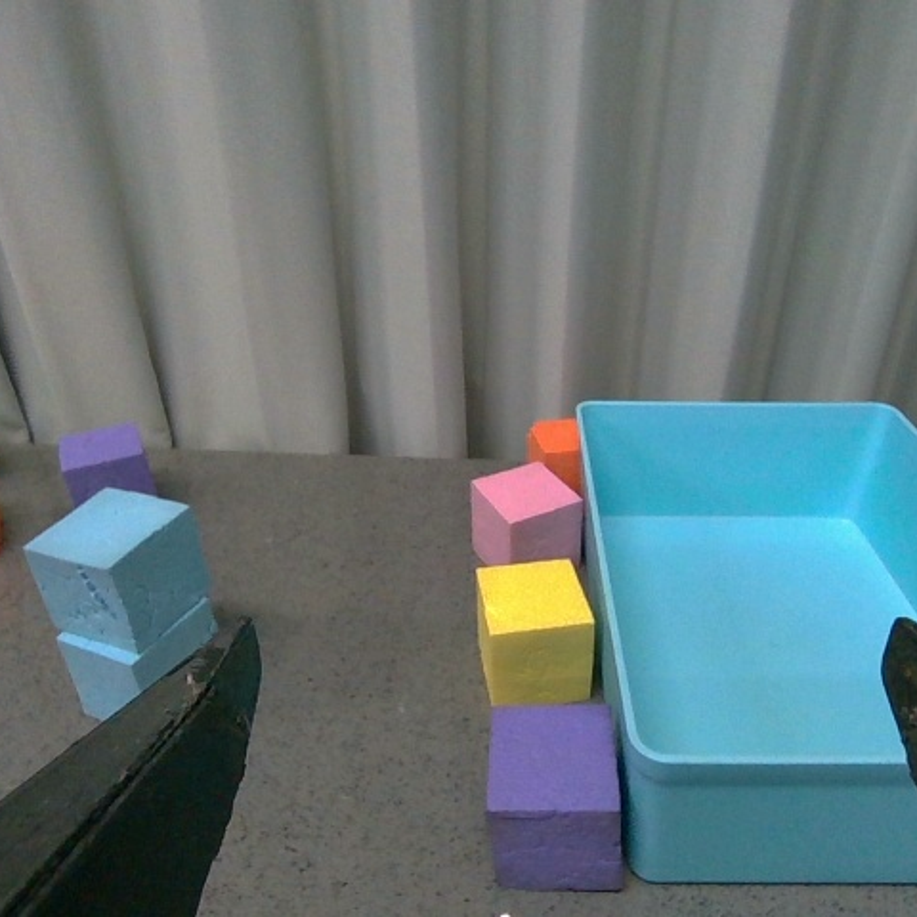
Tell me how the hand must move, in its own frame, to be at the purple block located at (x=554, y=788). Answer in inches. 0.7 right, 8.8 down and 5.7 forward
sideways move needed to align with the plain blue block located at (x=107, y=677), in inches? 8.8 left
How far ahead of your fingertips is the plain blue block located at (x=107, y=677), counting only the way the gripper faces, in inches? 9.0
